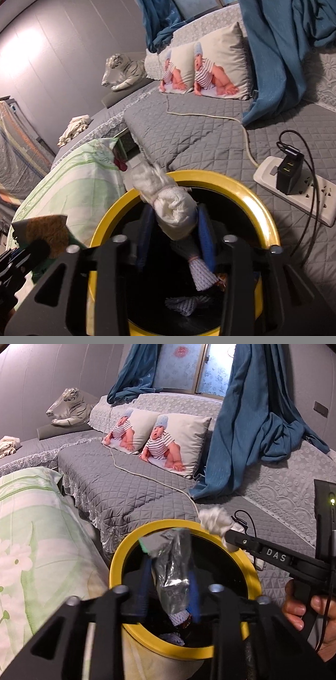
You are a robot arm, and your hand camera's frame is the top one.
closest between pixel [259, 150] and the white tissue wad at [173, 212]: the white tissue wad at [173, 212]
farther target (the grey quilted cover at [201, 134], the black charger at [289, 175]): the grey quilted cover
pixel [113, 89] observed depth: 1.823 m
pixel [82, 168] range from camera: 0.473 m
